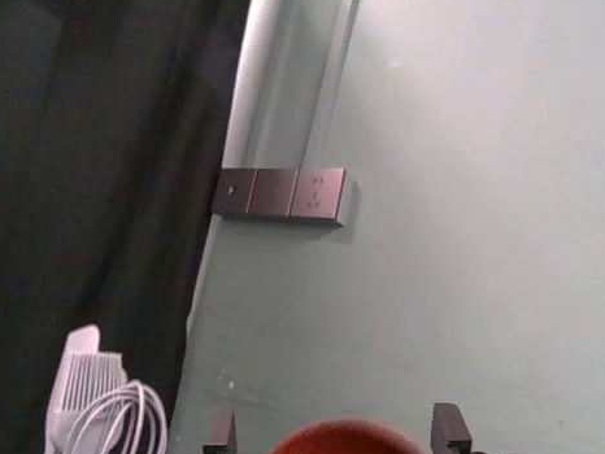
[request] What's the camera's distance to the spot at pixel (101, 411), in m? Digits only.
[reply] 0.244
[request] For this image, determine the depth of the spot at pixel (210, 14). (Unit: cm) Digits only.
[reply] 97.8
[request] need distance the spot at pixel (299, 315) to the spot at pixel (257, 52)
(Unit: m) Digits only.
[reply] 0.525
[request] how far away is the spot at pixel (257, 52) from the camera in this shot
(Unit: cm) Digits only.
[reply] 100.5
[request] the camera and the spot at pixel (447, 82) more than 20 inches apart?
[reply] yes
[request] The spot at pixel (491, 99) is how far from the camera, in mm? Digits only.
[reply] 759
